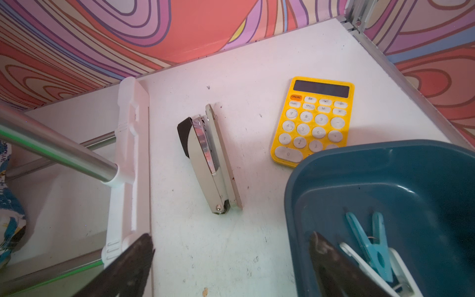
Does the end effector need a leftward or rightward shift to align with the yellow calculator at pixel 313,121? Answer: right
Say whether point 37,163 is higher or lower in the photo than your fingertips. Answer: higher
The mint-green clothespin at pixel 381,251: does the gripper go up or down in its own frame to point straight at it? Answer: down
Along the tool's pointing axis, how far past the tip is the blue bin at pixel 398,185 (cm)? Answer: 8.6 cm
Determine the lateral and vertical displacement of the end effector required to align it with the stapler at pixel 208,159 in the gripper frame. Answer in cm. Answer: left 3.0 cm, down 2.3 cm
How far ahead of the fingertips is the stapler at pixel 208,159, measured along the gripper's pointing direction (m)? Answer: 0.129 m
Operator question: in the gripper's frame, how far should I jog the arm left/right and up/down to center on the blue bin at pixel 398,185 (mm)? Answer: right 185 mm, down 27 mm
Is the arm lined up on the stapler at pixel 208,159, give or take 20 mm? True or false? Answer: false
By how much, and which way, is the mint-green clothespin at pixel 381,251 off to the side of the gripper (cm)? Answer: right 14.1 cm
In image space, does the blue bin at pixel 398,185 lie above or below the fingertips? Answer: above
